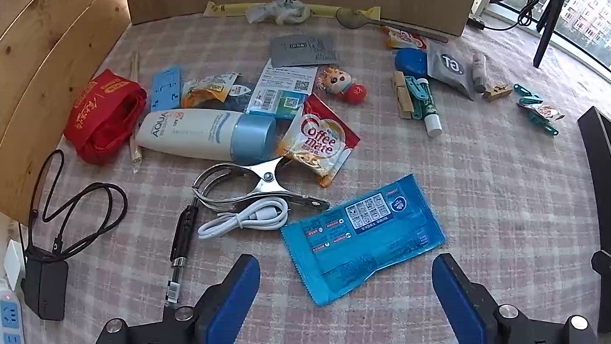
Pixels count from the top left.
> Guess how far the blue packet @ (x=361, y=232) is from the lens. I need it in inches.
8.3
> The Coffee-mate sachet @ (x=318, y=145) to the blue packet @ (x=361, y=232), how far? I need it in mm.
80
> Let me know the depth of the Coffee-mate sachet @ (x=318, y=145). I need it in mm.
224
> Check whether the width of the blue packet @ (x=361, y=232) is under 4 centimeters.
Nope
